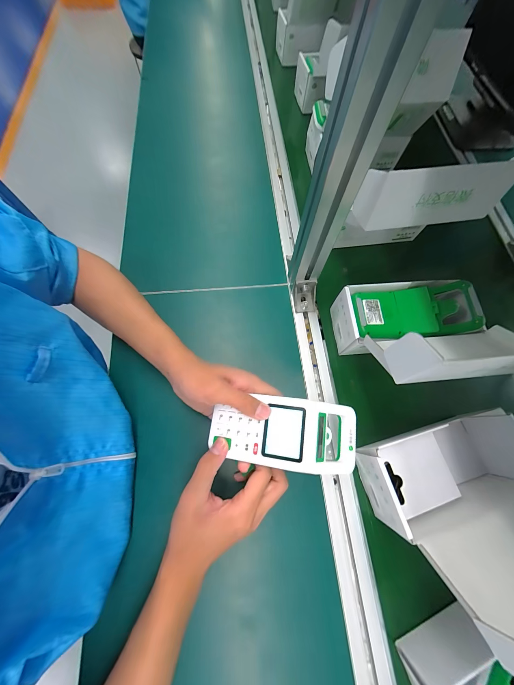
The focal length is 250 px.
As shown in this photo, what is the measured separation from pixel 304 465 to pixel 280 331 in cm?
23.1

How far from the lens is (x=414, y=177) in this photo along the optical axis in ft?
0.930

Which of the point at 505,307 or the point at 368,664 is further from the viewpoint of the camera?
the point at 505,307

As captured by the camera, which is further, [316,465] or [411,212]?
[411,212]

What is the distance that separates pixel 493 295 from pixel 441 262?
0.142m

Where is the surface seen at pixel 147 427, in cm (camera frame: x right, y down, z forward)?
(-15.6, 12.1, 34.8)

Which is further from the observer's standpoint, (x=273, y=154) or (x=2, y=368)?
(x=273, y=154)

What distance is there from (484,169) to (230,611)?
60.3 cm

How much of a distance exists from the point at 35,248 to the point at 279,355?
1.166 ft

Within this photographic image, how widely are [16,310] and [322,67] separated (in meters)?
0.786

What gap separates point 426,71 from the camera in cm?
40.0

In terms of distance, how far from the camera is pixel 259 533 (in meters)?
0.317

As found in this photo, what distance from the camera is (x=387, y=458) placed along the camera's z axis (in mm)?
307

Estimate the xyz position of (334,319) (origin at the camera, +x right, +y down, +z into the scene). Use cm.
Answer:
(12.6, -3.7, 40.1)

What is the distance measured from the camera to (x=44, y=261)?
29.4 cm

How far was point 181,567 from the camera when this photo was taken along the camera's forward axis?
0.246 meters

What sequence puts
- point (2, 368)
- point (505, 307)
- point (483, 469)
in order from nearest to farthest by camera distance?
point (2, 368), point (483, 469), point (505, 307)

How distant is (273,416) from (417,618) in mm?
305

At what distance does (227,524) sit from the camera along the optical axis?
0.245 meters

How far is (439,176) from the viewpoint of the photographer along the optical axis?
0.290 meters

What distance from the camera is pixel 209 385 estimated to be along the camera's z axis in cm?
26.5

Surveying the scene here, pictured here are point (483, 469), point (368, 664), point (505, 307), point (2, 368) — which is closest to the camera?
point (2, 368)

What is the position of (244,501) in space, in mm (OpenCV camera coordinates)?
(-13, 165, 255)
